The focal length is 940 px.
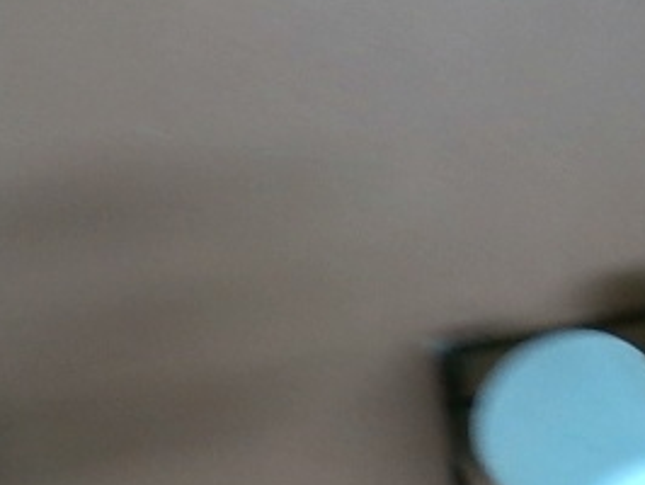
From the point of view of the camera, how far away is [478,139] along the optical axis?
1.396ft

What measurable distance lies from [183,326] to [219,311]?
0.02 meters

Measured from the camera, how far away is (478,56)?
0.42m

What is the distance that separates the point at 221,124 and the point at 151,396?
0.13 meters

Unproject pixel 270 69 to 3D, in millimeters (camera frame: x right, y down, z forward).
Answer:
(-23, -75, 410)

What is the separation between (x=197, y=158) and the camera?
1.358 ft

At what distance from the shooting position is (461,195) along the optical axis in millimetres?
429

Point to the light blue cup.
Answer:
[607, 474]

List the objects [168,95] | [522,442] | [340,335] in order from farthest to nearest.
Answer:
[340,335], [168,95], [522,442]

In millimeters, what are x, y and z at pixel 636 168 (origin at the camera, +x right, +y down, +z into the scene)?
(144, -34, 436)

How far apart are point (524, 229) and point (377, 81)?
0.10 meters

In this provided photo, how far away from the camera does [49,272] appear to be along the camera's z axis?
0.42m

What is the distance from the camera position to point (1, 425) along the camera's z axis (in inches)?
16.77

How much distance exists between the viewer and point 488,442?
368 millimetres

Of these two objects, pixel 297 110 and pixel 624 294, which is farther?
pixel 624 294

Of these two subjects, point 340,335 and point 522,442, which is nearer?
point 522,442

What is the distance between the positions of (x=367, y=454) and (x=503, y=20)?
20.9 centimetres

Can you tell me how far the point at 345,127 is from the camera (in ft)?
1.37
